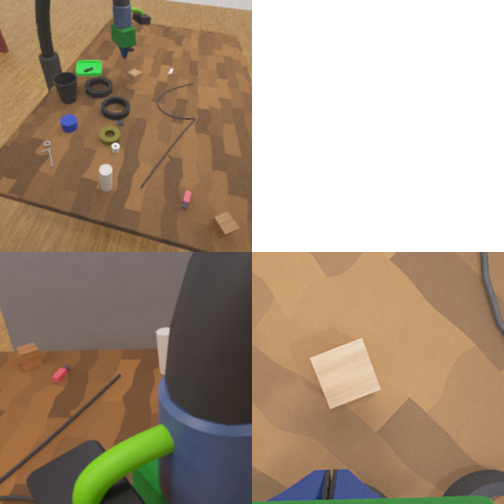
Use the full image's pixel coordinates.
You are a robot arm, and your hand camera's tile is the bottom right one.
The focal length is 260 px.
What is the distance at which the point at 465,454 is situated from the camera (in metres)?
0.258

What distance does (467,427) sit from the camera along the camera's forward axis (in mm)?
255

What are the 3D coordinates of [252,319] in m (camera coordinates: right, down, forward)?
(-0.108, -0.050, 0.211)

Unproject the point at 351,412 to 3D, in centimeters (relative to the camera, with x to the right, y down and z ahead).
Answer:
(-2.5, 3.2, 23.4)

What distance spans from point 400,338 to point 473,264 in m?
0.091

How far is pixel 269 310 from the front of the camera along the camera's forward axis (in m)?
0.213

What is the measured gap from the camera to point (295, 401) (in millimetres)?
224

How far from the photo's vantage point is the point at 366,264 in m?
0.224

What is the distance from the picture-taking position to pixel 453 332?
0.244 metres

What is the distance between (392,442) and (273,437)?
11.0 centimetres

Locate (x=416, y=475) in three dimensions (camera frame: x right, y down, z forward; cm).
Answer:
(3.6, 9.4, 25.1)

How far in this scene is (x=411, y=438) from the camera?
246 millimetres

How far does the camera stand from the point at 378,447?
0.241 metres

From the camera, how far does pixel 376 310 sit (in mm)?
229
